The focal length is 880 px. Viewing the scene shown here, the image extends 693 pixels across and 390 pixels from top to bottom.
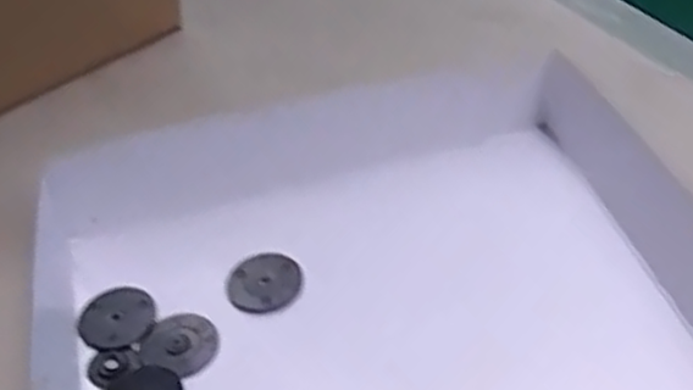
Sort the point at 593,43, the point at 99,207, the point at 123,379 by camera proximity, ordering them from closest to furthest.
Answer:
the point at 123,379
the point at 99,207
the point at 593,43

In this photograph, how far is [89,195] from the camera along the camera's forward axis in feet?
1.057

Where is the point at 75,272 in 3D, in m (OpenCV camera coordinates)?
(-0.103, 0.029, 0.334)

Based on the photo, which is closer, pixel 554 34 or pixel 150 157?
pixel 150 157

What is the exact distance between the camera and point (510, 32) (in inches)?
15.59

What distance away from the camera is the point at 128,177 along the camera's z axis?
0.324 meters

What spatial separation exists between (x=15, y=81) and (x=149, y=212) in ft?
0.611

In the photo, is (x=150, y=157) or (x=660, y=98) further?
(x=660, y=98)

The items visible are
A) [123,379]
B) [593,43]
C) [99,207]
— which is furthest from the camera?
[593,43]

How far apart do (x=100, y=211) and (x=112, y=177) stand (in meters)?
0.015

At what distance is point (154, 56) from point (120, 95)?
2.6 cm

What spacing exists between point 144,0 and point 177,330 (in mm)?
208

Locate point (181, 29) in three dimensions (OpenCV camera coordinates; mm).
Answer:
(-82, -82, 439)

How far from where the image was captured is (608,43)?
1.294 feet

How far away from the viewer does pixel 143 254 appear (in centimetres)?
34.5

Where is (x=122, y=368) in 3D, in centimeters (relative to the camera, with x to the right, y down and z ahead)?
(-7.5, 5.8, 29.6)

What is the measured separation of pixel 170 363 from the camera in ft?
0.976

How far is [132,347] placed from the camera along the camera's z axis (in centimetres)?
30.2

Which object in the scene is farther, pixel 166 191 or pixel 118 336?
pixel 166 191

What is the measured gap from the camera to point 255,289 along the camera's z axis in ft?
1.025

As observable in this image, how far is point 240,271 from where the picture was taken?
31.7 cm

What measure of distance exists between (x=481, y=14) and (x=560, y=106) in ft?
0.256
